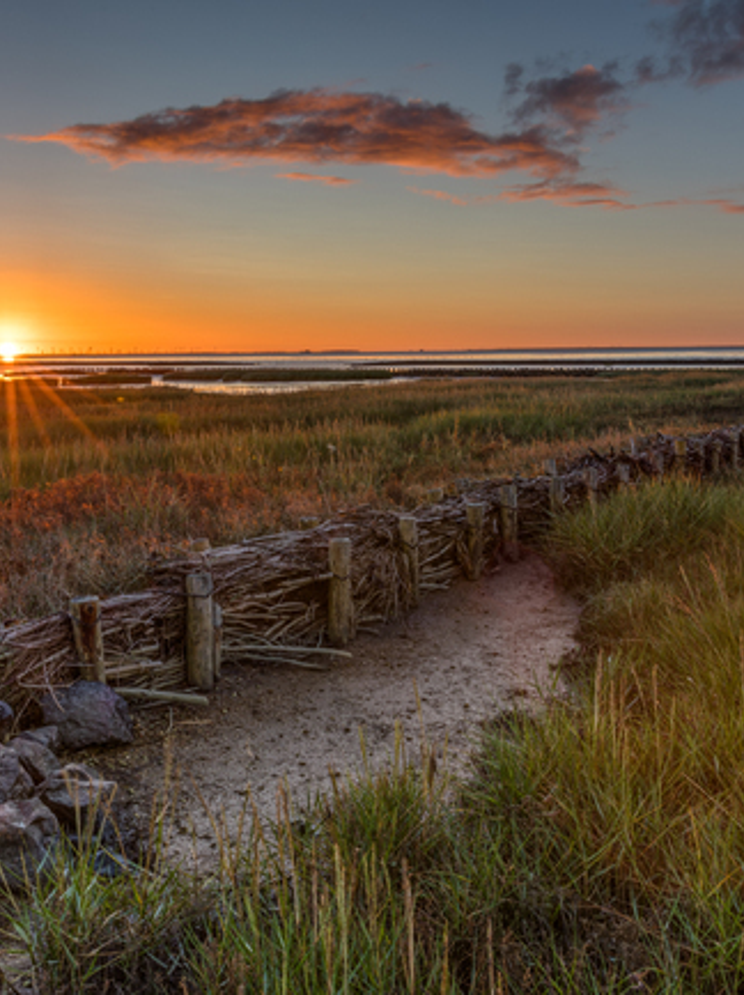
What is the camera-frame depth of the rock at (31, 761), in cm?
402.7
